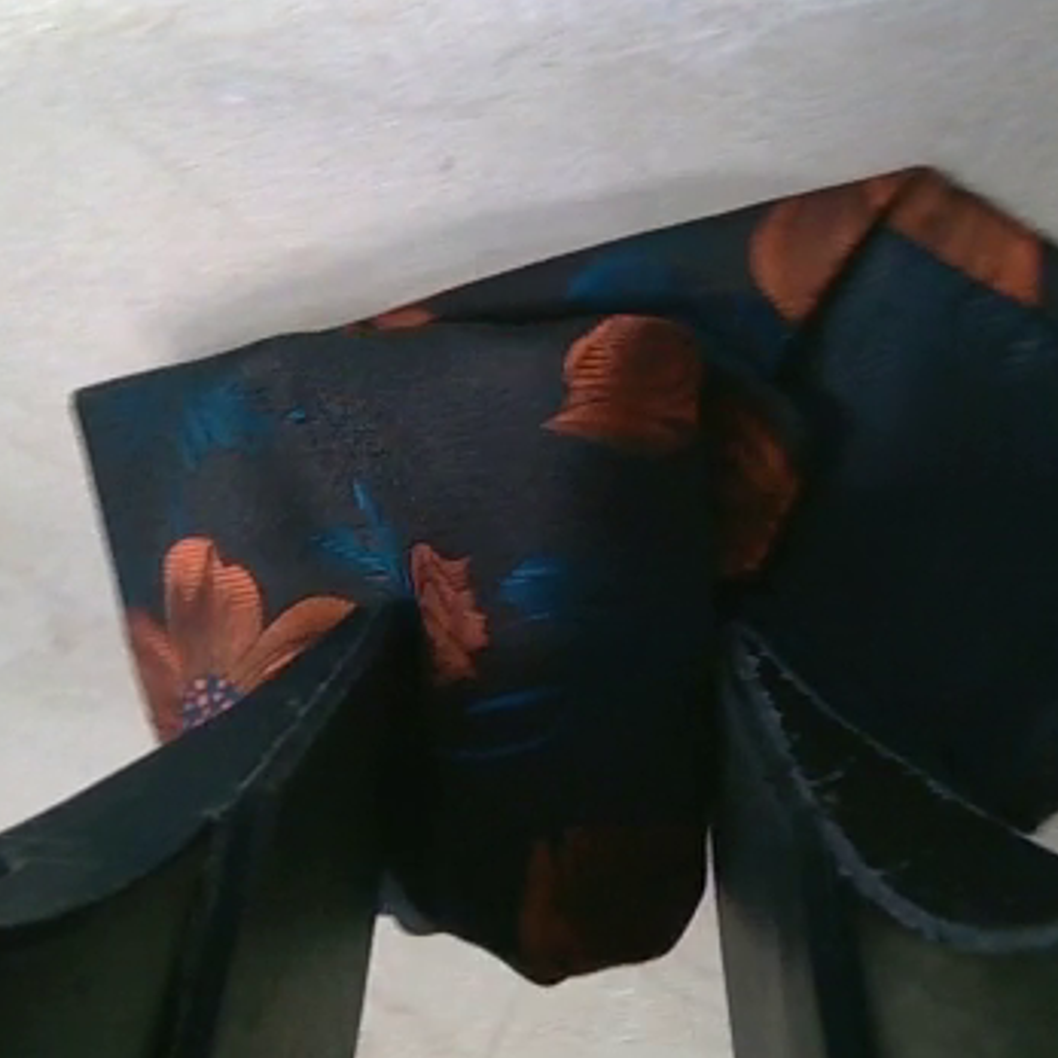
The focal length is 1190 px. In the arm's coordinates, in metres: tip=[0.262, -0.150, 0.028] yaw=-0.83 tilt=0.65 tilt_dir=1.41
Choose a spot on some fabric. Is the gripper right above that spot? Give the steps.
Fabric: pixel (852, 422)
Where the gripper would land: (551, 642)
Error right in the picture ≈ 0.032 m
Error up in the picture ≈ 0.029 m
Picture right, in the arm's axes = (cos(yaw), sin(yaw)) = (cos(-0.83), sin(-0.83)) = (0.675, -0.738)
Picture up, in the arm's axes = (-sin(yaw), cos(yaw)) = (0.738, 0.675)
Move = error right × picture right + error up × picture up = 0.032 × (0.675, -0.738) + 0.029 × (0.738, 0.675) = (0.043, -0.004) m
Target = tip + move = (0.262, -0.150) + (0.043, -0.004) = (0.305, -0.154) m
Distance to move = √(0.043² + (-0.004)²) = 0.043 m
Lined up (within 0.02 m)? 0.043 ≥ 0.02, so no
